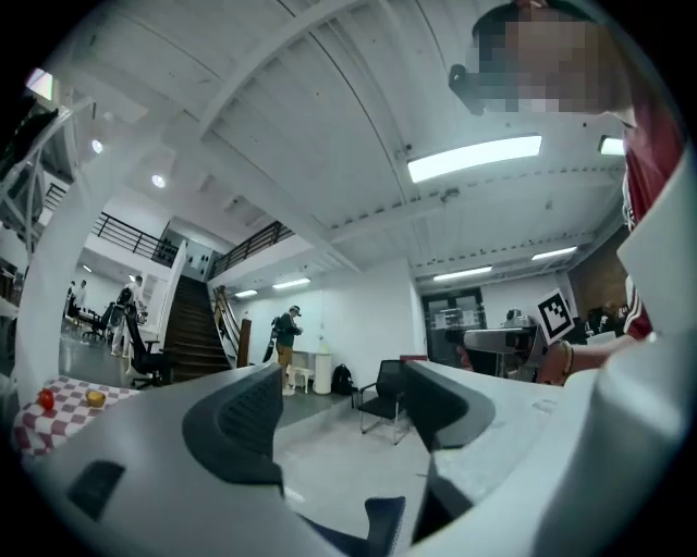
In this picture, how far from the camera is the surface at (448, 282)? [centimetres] Roughly 405.8 cm from the viewpoint.
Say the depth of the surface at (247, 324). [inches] That's 115.8 in.
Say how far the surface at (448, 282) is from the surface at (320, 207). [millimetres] Estimated: 3859 mm.
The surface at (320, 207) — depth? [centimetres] Roughly 200.0 cm from the viewpoint.
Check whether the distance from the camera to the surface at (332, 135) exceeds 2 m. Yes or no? No
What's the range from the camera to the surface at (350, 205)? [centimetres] I'd estimate 194.6 cm.
